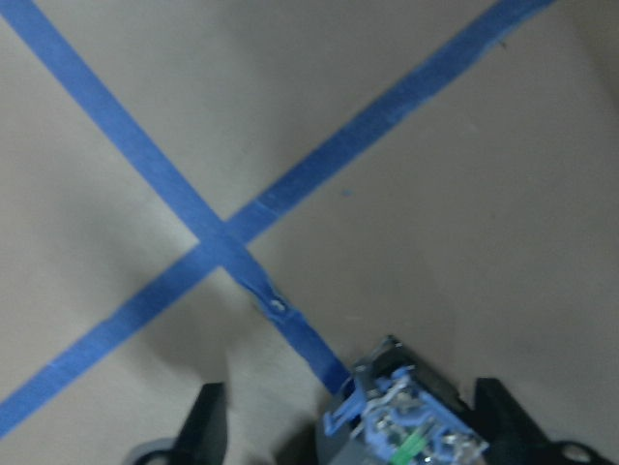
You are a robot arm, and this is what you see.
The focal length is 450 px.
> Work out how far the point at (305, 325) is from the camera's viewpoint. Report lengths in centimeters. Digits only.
16.0
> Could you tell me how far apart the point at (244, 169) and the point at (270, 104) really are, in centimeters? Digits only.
2.3
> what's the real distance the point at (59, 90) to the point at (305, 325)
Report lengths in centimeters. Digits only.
11.4
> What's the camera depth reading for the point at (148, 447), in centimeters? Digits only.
17.0
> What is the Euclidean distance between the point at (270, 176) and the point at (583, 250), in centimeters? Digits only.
11.1
